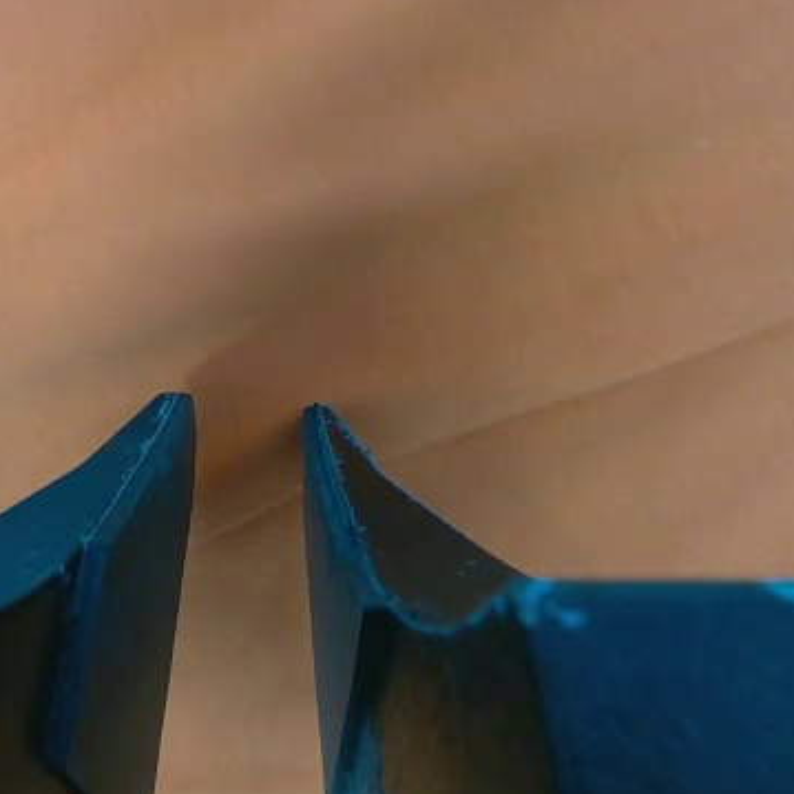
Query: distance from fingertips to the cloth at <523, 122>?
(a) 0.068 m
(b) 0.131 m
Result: (a) 0.068 m
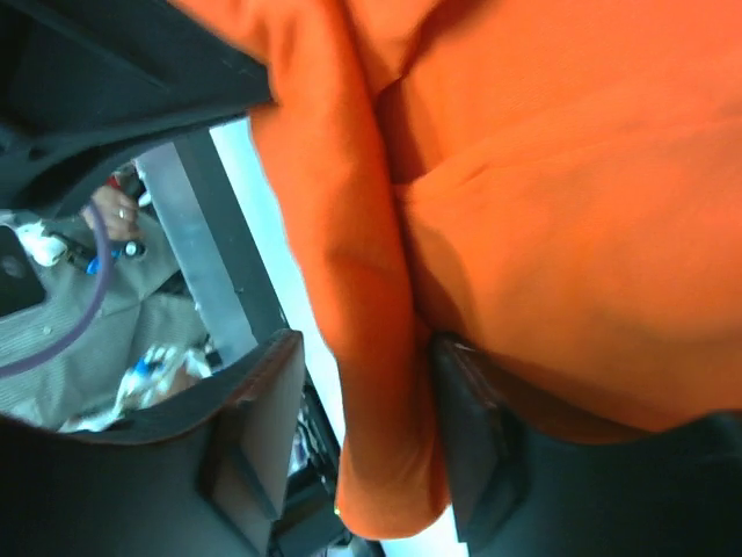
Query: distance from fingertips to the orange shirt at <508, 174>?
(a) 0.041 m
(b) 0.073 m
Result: (b) 0.073 m
